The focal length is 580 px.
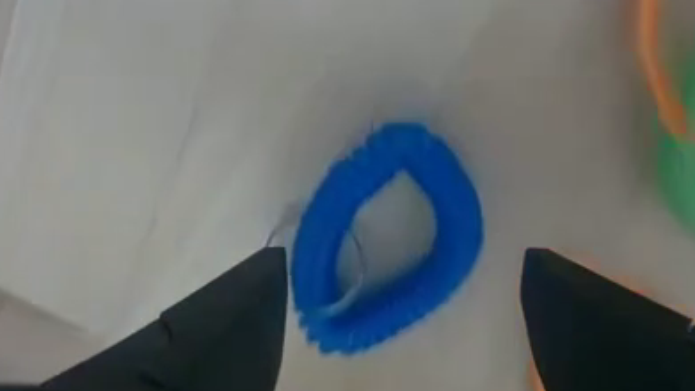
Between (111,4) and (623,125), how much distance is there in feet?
0.369

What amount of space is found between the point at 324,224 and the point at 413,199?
0.021m

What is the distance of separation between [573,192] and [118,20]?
10.7 cm

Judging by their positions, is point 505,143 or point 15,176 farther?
point 15,176

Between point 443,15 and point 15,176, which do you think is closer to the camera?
point 443,15

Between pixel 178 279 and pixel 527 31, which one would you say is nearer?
pixel 527 31

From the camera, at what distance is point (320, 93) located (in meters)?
0.125

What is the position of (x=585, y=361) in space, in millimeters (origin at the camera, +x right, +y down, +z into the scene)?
(34, 24, 83)

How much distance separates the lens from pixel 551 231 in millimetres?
130

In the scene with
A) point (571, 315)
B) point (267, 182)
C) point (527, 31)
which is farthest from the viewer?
point (267, 182)

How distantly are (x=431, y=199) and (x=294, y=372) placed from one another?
0.063 meters

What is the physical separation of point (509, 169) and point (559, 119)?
1.5 centimetres

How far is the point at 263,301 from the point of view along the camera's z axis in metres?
0.086

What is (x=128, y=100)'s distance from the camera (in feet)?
0.433

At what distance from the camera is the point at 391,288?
0.455 feet

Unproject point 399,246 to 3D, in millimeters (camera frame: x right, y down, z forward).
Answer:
(12, 12, 136)

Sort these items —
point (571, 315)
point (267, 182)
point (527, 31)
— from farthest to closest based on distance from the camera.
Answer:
1. point (267, 182)
2. point (527, 31)
3. point (571, 315)

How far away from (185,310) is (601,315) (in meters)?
0.056

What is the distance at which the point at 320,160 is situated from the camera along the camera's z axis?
13.1 cm

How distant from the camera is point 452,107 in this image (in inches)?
4.82

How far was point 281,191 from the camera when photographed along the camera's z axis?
0.135m

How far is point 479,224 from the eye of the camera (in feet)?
0.422

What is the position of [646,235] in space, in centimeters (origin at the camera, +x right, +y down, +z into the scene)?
(6.6, 0.9, 12.7)
